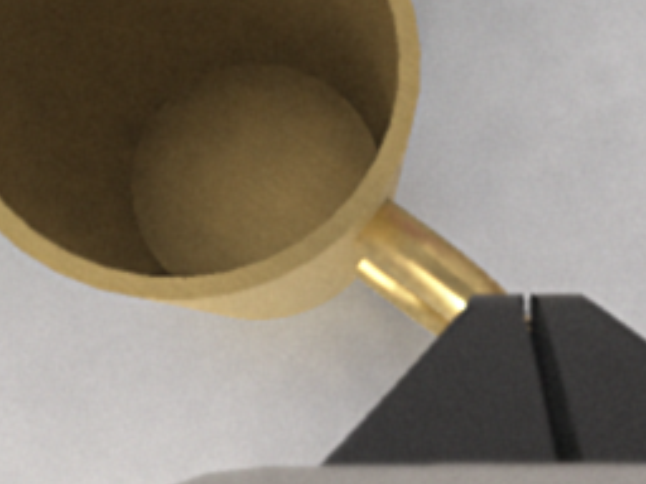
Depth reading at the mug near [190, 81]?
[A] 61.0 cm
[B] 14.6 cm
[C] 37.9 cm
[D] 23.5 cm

D

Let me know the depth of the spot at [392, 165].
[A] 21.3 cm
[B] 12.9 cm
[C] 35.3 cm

B

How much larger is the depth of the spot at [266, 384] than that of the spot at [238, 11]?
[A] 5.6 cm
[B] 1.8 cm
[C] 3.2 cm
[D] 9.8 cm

C

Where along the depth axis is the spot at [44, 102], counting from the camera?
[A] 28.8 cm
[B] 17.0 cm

B

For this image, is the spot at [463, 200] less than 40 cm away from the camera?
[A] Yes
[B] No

A

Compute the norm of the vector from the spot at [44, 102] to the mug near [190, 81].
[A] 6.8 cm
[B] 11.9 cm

A

